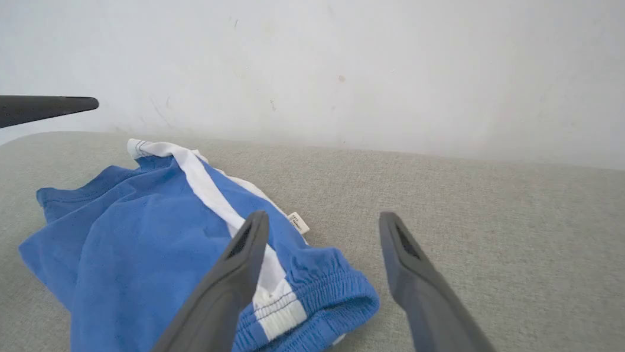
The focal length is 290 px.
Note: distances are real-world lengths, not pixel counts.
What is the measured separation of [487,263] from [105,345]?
255 mm

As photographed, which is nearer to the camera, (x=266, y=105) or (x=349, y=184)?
(x=349, y=184)

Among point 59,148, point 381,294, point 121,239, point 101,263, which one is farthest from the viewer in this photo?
point 59,148

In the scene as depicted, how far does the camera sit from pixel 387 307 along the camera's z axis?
17.9 cm

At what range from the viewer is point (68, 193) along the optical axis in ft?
0.996

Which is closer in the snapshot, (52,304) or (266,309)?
(266,309)

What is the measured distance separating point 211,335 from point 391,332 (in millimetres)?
140

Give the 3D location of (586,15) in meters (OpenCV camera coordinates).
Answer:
(0.297, -0.175, 0.302)

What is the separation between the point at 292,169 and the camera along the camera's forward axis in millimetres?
338

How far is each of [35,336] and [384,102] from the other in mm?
454

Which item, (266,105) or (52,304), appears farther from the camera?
(266,105)

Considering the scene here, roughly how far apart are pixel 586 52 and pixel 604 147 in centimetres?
13.9

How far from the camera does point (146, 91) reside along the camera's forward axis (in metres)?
0.601

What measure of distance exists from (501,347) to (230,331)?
0.165 m

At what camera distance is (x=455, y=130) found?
429 millimetres

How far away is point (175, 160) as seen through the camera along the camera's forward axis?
32.7 cm

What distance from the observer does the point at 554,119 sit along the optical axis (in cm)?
37.2

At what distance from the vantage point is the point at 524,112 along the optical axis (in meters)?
0.380

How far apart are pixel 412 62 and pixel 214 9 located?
29.5cm

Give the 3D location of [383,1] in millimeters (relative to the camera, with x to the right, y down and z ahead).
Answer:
(87, -212, 369)

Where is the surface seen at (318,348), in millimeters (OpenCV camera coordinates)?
(3, 91, 144)

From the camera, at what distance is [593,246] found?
20.3cm

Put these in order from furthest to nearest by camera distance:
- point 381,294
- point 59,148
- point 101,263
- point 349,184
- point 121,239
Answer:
point 59,148 > point 349,184 > point 121,239 > point 101,263 > point 381,294
